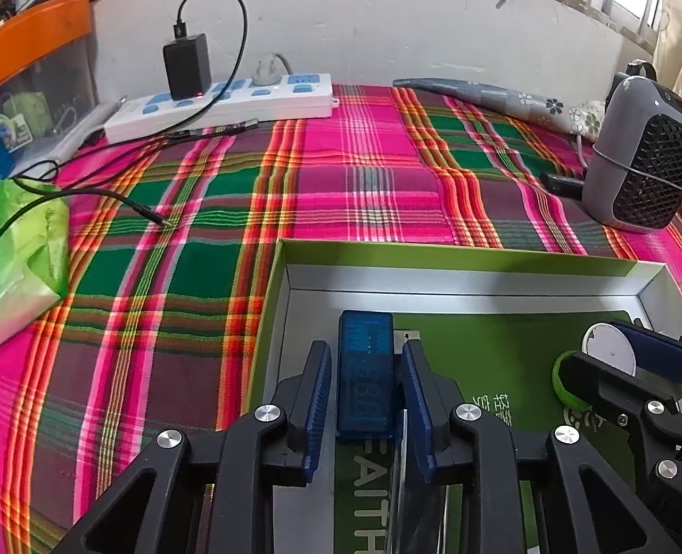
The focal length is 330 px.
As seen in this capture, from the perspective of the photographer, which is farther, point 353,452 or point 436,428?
point 353,452

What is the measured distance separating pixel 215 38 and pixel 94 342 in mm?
470

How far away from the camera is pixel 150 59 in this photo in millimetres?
379

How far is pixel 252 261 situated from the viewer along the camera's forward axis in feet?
0.58

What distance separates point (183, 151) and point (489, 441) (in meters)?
0.30

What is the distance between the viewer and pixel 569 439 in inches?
2.34

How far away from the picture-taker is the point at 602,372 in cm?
9.1

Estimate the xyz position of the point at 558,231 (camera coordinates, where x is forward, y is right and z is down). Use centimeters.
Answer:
(20.4, 16.2, -3.3)

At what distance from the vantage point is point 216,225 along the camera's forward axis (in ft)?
0.63

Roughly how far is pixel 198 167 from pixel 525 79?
576 millimetres

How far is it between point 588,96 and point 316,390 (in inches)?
30.13

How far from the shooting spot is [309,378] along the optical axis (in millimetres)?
98

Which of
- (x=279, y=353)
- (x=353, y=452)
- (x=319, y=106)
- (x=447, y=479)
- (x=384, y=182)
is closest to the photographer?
(x=447, y=479)

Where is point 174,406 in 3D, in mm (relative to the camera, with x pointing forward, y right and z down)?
(124, -75, 58)

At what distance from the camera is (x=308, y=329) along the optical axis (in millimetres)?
150

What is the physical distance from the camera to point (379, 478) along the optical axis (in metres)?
0.11

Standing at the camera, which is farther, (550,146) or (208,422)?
(550,146)

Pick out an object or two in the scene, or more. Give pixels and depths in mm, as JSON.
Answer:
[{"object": "green box floor", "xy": [514, 366], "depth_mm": 137}, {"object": "blue USB tester", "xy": [365, 372], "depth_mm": 119}]
